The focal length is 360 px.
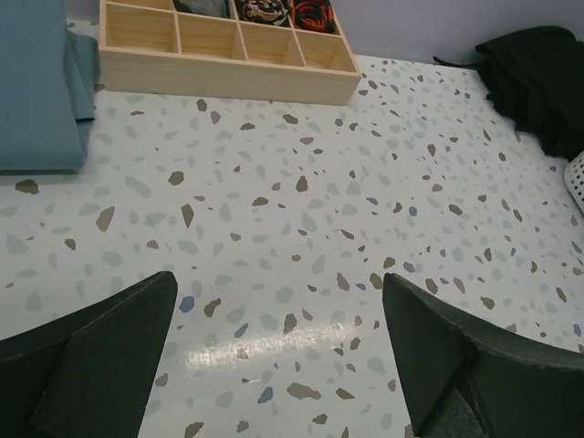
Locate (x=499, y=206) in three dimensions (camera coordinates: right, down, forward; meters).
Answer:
(0.291, -0.022, 0.509)

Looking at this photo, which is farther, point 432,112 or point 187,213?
point 432,112

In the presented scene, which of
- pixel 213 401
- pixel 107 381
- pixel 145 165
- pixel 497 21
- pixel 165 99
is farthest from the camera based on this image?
pixel 497 21

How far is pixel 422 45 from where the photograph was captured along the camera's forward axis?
0.646m

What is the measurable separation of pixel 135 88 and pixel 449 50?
57.3cm

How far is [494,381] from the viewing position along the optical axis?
0.219 ft

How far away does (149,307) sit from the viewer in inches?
4.73

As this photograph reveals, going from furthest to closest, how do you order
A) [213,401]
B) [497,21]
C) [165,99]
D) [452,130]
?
[497,21], [452,130], [165,99], [213,401]

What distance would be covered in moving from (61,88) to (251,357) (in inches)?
12.00

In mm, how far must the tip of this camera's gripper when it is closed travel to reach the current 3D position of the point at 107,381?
72

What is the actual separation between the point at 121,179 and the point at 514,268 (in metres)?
0.480

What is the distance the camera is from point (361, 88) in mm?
542

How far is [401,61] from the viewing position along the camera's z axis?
2.020 ft

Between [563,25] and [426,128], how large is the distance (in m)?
0.420

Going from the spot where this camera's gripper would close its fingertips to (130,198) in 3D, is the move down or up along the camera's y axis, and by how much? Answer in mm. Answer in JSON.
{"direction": "up", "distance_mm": 47}

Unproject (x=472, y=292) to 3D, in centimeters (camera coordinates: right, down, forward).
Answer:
(20.7, 8.4, 41.9)

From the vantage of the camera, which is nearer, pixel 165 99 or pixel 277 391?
pixel 277 391

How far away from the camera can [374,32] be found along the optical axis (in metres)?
0.599

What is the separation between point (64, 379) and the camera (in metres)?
0.077

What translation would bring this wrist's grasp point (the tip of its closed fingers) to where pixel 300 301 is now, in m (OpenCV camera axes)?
(0.011, 0.053, 0.200)

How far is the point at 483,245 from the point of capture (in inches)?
18.18

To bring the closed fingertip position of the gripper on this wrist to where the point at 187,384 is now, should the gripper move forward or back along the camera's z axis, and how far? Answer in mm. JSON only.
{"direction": "forward", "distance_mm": 136}

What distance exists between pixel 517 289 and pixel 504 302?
3.4 centimetres

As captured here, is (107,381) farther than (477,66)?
No

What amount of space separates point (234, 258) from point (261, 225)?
1.88 inches

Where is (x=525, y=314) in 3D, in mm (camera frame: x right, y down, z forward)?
(276, 112, 427)

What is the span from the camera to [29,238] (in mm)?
300
